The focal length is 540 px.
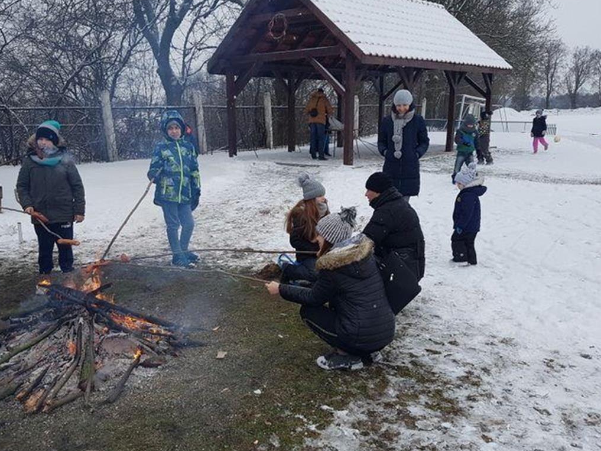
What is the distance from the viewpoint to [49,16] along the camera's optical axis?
16.7 m

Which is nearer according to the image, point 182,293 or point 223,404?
point 223,404

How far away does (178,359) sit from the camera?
4050 mm

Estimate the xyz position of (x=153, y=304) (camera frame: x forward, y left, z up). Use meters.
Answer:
(5.15, 1.42, -0.76)

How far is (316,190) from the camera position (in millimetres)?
4733

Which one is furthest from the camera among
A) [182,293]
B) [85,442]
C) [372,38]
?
[372,38]

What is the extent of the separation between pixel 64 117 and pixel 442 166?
10287mm

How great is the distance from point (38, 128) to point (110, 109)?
33.0ft

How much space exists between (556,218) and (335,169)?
17.0 feet

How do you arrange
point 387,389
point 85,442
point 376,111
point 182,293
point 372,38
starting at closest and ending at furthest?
1. point 85,442
2. point 387,389
3. point 182,293
4. point 372,38
5. point 376,111

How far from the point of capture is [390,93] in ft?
62.0

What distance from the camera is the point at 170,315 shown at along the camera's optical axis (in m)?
4.90

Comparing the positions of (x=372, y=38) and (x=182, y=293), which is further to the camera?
(x=372, y=38)

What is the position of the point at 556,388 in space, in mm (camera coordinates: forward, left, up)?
(3737, -1746, -1113)

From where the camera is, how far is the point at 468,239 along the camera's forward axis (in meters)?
6.37

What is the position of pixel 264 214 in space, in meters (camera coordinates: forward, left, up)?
(8.89, 0.60, 0.18)

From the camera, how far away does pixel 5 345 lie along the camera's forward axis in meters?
4.12

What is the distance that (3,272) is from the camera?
6148mm

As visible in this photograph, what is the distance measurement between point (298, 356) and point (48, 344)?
6.18 ft

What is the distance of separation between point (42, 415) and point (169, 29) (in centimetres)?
1846

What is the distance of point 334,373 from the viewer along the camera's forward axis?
3.93 metres

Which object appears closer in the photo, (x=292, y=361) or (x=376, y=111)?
(x=292, y=361)

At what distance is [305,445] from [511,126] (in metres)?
41.8
